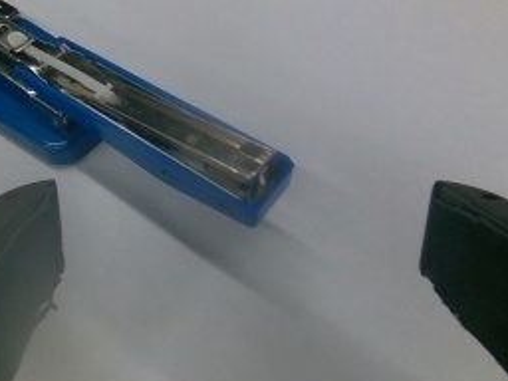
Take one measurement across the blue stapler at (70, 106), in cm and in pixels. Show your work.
Physical size: about 4.6 cm
Endpoints: (43, 157), (98, 56)
Apparent size = sqrt((98 - 43)^2 + (157 - 56)^2) = 115 px
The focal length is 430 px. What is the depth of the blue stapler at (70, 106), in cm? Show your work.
Distance = focal length * physical size / apparent size = 430 * 4.6 / 115 = 17.2 cm
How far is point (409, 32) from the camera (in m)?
0.229
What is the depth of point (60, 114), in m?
0.173
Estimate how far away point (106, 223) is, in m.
0.164
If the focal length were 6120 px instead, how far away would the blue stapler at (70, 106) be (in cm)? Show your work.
Distance = focal length * physical size / apparent size = 6120 * 4.6 / 115 = 244.8 cm
